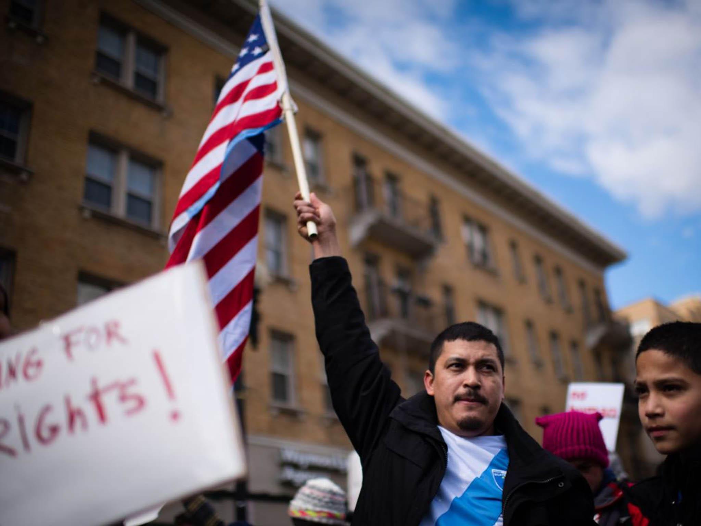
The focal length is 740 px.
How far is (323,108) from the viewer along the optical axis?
22656 mm

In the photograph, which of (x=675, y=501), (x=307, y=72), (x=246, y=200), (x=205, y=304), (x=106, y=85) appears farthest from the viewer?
(x=307, y=72)

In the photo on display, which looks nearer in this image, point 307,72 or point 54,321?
point 54,321

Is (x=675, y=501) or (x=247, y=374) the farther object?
(x=247, y=374)

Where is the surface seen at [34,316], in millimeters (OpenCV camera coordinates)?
(-5735, 979, 13500)

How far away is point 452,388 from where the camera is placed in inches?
122

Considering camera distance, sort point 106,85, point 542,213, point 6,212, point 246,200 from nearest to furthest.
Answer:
point 246,200 → point 6,212 → point 106,85 → point 542,213

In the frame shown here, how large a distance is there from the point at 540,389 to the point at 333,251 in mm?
26369

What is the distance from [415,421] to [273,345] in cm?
1567

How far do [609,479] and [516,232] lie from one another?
27874 mm

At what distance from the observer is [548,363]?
1169 inches

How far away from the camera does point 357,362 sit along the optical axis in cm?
323

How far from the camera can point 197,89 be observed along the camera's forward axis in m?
18.7

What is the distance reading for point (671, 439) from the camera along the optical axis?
8.82ft

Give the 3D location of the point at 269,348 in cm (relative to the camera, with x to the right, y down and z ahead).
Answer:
(-198, 210, 1822)

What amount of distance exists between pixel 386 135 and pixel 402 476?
2294 cm

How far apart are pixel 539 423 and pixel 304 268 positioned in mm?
15731

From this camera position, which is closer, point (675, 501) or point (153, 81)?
point (675, 501)

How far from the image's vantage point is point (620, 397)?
20.0 feet

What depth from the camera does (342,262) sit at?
3457 mm

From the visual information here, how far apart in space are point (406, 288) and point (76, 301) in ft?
36.1

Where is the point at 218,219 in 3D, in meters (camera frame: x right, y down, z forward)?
(-0.88, -0.29, 4.92)

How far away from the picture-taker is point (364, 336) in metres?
3.32
